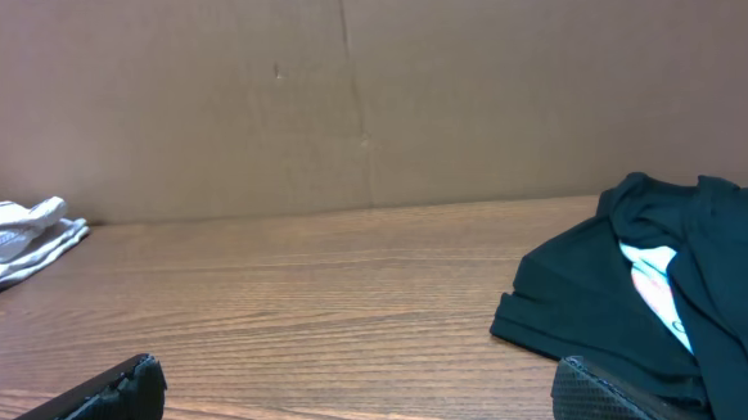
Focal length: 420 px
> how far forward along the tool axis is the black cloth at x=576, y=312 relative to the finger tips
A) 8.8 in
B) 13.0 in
A) 8.8 in
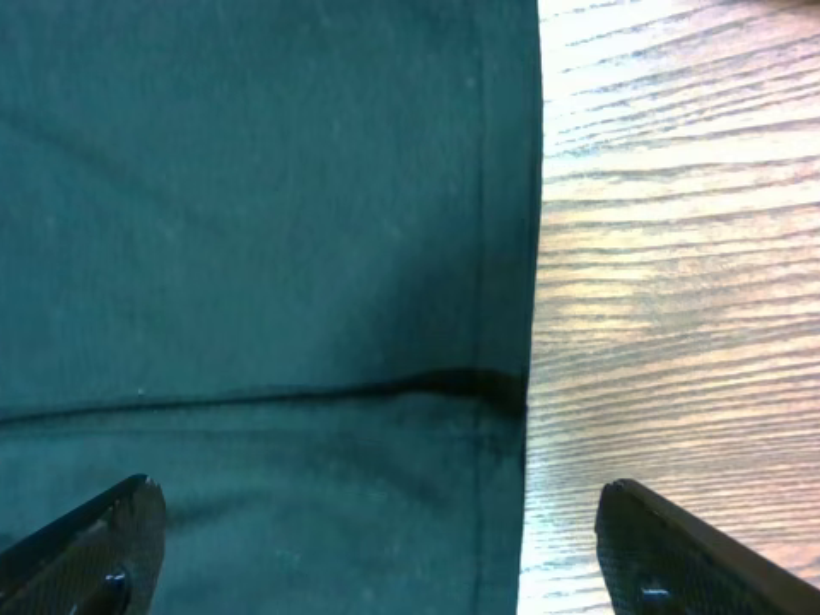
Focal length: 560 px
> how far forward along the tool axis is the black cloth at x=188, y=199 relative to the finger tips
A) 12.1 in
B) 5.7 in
B) 5.7 in
